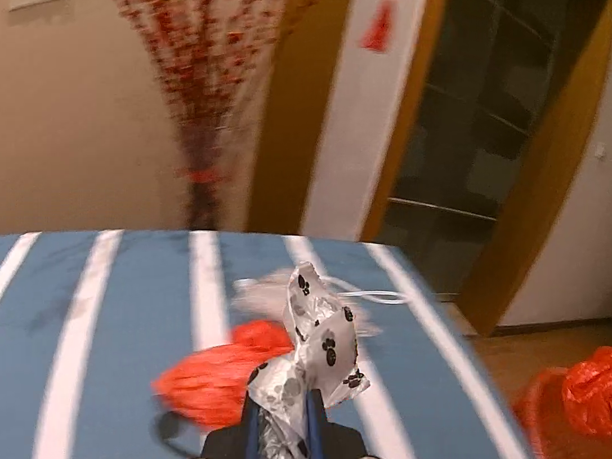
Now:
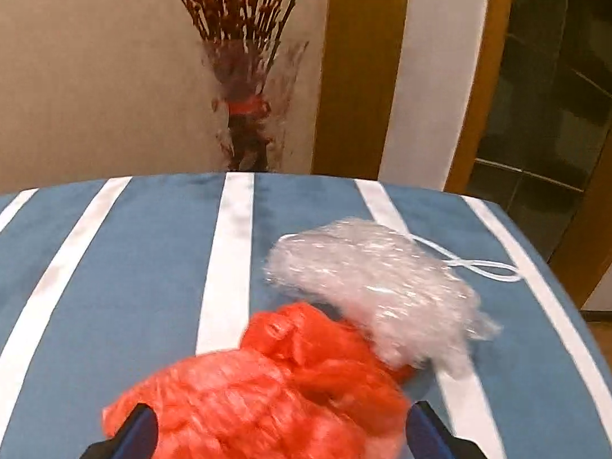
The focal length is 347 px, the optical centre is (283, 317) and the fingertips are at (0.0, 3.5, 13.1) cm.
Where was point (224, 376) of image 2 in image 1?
[228, 357]
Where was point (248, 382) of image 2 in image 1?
[240, 360]
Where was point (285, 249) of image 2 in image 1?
[249, 291]
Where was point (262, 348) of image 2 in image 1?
[244, 343]
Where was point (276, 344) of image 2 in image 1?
[252, 341]
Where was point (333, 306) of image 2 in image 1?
[280, 322]
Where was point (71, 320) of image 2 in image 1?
[106, 336]
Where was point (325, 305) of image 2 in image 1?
[275, 321]
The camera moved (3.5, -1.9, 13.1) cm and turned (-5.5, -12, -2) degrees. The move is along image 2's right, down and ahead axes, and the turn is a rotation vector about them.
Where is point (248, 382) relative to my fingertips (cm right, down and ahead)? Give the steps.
Same point in image 1: (240, 360)
Lens distortion: small
Without the rotation = (240, 360) rotated by (5.5, 12, 2) degrees = (312, 326)
Parallax in x = 312 - 248 = 64 px
Pixels from centre = 312 - 283 = 29 px
Depth = (focal length * move right - pixels from centre * move ahead) / parallax = (347 * 3.5 - 29 * 13.1) / 64 = (1214.5 - 379.9) / 64 = 834.6 / 64 = 13.0 cm
Right of the camera = (x - centre x) * depth / focal length = (248 - 283) * 13.0 / 347 = -1.3 cm
Down from the camera = (y - centre y) * depth / focal length = (382 - 317) * 13.0 / 347 = 2.4 cm
Offset = (right, down, depth) - fingertips = (-1.3, 2.4, 13.0) - (0.0, 3.5, 13.1) = (-1.3, -1.1, -0.1) cm
Is that point where the fingertips would close? yes
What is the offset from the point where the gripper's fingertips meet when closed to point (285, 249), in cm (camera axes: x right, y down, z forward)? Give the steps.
Same point in image 1: (249, 291)
Lens distortion: small
Without the rotation = (249, 291) rotated by (5.5, 12, 2) degrees = (324, 257)
Parallax in x = 324 - 285 = 39 px
Pixels from centre = 324 - 283 = 41 px
Depth = (focal length * move right - pixels from centre * move ahead) / parallax = (347 * 3.5 - 41 * 13.1) / 39 = (1214.5 - 537.1) / 39 = 677.4 / 39 = 17.4 cm
Right of the camera = (x - centre x) * depth / focal length = (285 - 283) * 17.4 / 347 = 0.1 cm
Down from the camera = (y - centre y) * depth / focal length = (249 - 317) * 17.4 / 347 = -3.4 cm
Offset = (right, down, depth) - fingertips = (0.1, -3.4, 17.4) - (0.0, 3.5, 13.1) = (0.1, -6.9, 4.3) cm
Is that point where the fingertips would close? no
